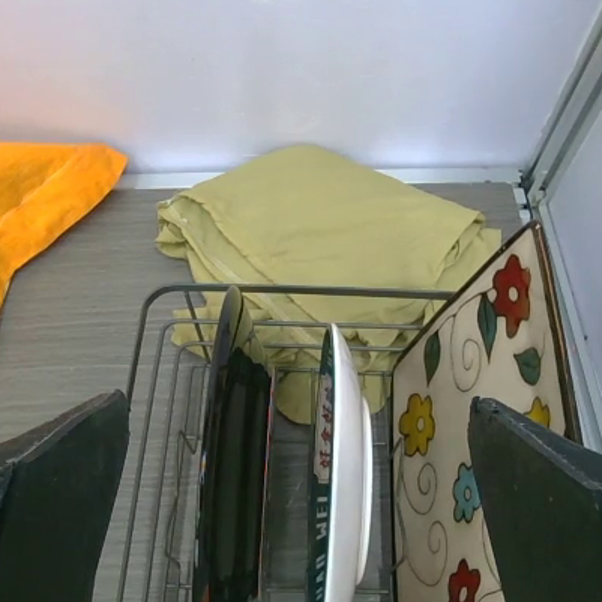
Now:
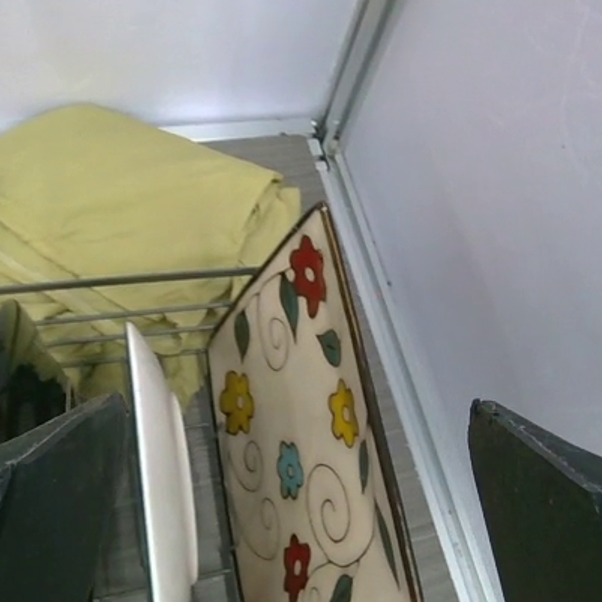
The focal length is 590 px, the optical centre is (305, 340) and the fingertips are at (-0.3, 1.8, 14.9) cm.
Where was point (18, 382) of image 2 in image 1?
[236, 360]
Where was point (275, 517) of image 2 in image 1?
[444, 541]
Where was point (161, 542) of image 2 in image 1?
[339, 542]
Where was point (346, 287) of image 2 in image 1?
[554, 303]
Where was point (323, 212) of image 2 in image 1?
[536, 230]
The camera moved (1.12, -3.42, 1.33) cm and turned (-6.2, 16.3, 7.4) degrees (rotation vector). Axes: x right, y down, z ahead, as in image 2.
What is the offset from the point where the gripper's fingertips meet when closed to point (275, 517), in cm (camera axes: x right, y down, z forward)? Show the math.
Match in image 1: (444, 541)
Lens distortion: small
Corrected for the turn = (444, 541) rotated by (6.2, -16.3, -7.4) degrees = (292, 459)
Disparity in y = 459 - 517 = -58 px
Pixels from centre = 459 - 340 = 119 px
Depth = (focal length * move down - pixels from centre * move ahead) / disparity = (590 * (-3.42) - 119 * 1.33) / (-58) = (-2017.8 - 158.27) / (-58) = -2176.07 / (-58) = 37.5 cm
Right of the camera = (x - centre x) * depth / focal length = (275 - 305) * 37.5 / 590 = -1.9 cm
Down from the camera = (y - centre y) * depth / focal length = (517 - 340) * 37.5 / 590 = 11.2 cm
Offset = (right, down, depth) - fingertips = (-1.9, 11.2, 37.5) - (-0.3, 1.8, 14.9) = (-1.6, 9.4, 22.6) cm
Between the fingers? no
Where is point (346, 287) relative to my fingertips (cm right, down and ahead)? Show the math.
Match in image 1: (554, 303)
Lens distortion: small
Corrected for the turn = (554, 303) rotated by (6.2, -16.3, -7.4) degrees = (365, 223)
Disparity in y = 223 - 287 = -64 px
Pixels from centre = 223 - 340 = -117 px
Depth = (focal length * move down - pixels from centre * move ahead) / disparity = (590 * (-3.42) - (-117) * 1.33) / (-64) = (-2017.8 - (-155.61)) / (-64) = -1862.19 / (-64) = 29.1 cm
Right of the camera = (x - centre x) * depth / focal length = (346 - 305) * 29.1 / 590 = 2.0 cm
Down from the camera = (y - centre y) * depth / focal length = (287 - 340) * 29.1 / 590 = -2.6 cm
Offset = (right, down, depth) - fingertips = (2.0, -2.6, 29.1) - (-0.3, 1.8, 14.9) = (2.3, -4.4, 14.2) cm
Between the fingers? no
